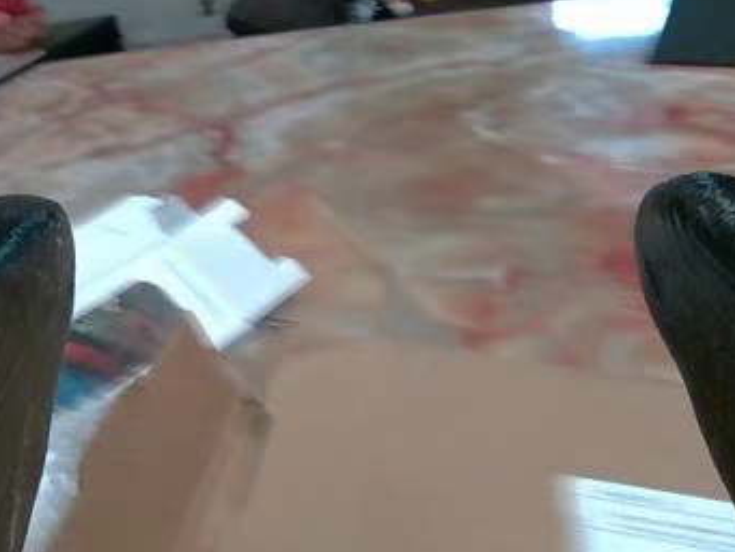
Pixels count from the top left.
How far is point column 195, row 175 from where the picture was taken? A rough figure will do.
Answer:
57cm
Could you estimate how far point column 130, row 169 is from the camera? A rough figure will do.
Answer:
60cm
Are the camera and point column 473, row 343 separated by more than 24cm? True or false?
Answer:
true
